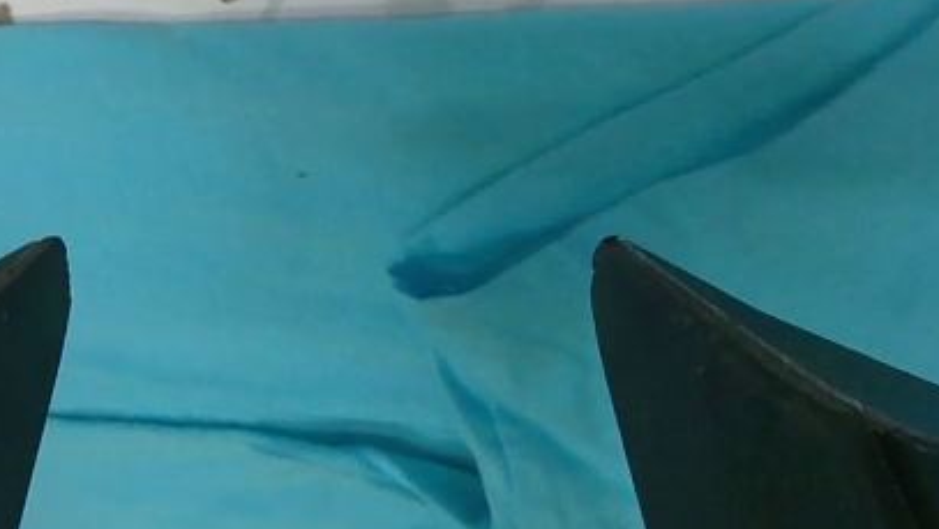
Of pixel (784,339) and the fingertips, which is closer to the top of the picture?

The fingertips.

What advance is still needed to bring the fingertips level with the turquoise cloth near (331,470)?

11 millimeters.

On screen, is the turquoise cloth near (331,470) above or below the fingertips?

Below.

